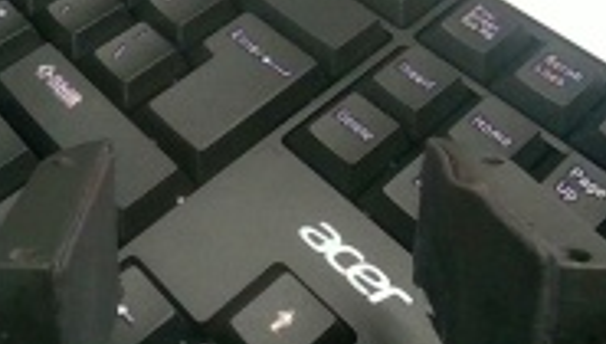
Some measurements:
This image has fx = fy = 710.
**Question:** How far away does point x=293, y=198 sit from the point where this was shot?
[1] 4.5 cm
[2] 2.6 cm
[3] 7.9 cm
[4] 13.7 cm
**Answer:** 4

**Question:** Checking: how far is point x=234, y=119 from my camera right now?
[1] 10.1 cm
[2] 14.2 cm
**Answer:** 2

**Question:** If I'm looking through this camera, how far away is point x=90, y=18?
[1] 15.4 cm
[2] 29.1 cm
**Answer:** 1

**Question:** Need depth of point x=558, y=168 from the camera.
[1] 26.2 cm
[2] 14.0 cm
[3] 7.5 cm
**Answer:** 2

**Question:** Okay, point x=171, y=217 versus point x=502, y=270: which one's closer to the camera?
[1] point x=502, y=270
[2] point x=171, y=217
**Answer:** 1

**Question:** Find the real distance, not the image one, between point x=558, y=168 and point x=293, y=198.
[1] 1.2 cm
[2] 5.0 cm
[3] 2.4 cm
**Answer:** 2

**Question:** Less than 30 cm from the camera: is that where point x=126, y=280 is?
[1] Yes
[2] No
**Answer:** 1

